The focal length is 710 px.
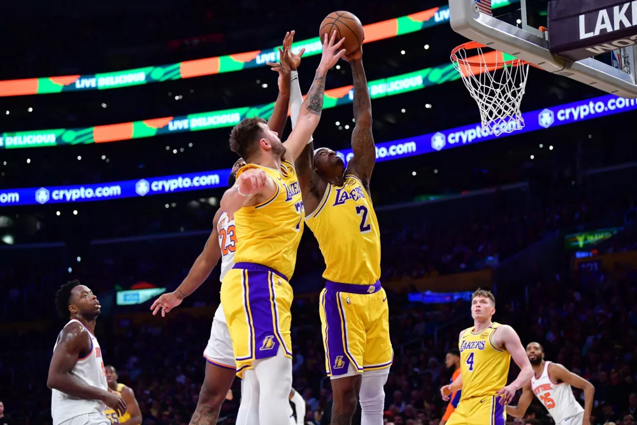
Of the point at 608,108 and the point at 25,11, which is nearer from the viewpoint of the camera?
the point at 608,108

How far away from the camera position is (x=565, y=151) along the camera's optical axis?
22.3m

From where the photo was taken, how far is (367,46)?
24.0 meters

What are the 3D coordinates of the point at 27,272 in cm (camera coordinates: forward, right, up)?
(2627, -1074, -221)

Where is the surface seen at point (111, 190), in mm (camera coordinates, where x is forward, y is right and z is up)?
(25953, -7543, 790)

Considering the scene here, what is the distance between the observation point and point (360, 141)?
18.2 feet

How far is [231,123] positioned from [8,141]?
324 inches

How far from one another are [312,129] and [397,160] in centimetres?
2004

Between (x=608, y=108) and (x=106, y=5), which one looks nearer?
(x=608, y=108)

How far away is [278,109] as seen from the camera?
4973 millimetres

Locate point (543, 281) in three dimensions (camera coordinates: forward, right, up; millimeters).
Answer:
(17984, 5694, -1756)

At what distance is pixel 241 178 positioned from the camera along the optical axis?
3.68 meters

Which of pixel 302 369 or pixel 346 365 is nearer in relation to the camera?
pixel 346 365

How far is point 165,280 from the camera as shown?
83.9 feet

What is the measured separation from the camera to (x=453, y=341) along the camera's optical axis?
53.0 feet

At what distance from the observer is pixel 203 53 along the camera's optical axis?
1036 inches

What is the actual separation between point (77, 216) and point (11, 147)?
4303 mm

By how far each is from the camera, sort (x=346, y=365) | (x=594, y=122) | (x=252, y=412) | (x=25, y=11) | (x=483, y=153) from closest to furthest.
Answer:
1. (x=252, y=412)
2. (x=346, y=365)
3. (x=594, y=122)
4. (x=483, y=153)
5. (x=25, y=11)

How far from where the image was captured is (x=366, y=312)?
5109 millimetres

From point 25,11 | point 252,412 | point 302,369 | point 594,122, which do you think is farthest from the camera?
point 25,11

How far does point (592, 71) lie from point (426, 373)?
10008 mm

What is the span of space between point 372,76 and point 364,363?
19.9m

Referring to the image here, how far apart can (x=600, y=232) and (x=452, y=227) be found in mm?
5280
